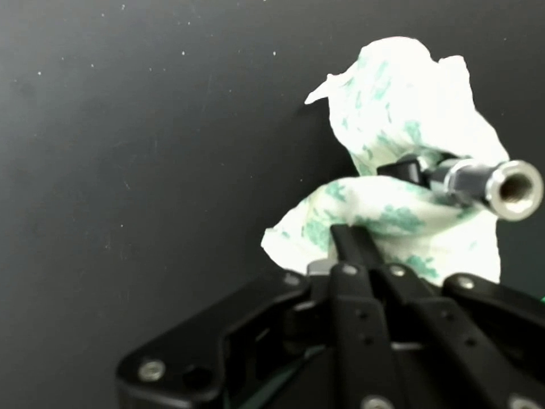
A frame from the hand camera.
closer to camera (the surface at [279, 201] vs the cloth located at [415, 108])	The cloth located at [415, 108]
